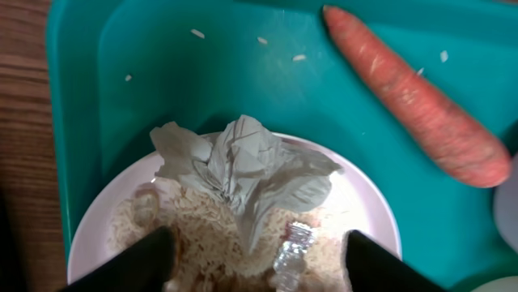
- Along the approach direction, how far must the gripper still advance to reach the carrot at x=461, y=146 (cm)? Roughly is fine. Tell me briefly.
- The carrot at x=461, y=146: 5 cm.
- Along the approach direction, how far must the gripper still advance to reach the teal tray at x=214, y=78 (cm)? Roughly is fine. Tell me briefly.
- The teal tray at x=214, y=78: 7 cm.
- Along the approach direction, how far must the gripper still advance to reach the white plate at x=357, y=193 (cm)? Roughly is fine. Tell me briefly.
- The white plate at x=357, y=193: 5 cm.
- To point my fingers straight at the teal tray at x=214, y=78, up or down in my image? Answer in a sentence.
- Move up in the image.
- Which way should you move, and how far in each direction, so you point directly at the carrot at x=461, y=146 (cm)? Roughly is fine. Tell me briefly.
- 10 cm right and 1 cm up.
